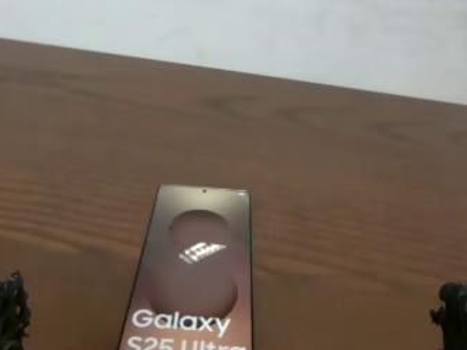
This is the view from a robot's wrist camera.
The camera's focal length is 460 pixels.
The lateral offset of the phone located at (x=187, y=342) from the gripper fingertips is 32mm left.
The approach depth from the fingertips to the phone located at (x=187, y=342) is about 111mm.
